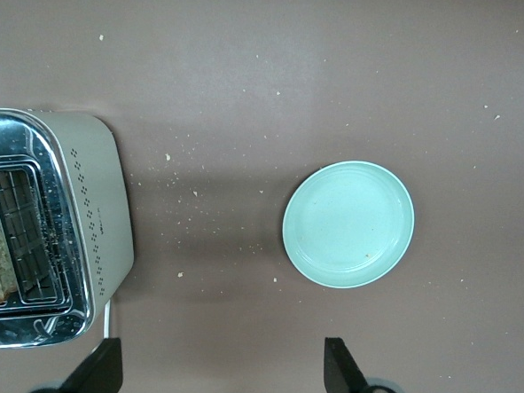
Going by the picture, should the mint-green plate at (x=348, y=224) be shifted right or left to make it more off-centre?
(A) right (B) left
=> A
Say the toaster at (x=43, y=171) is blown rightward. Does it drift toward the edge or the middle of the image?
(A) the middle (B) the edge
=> A
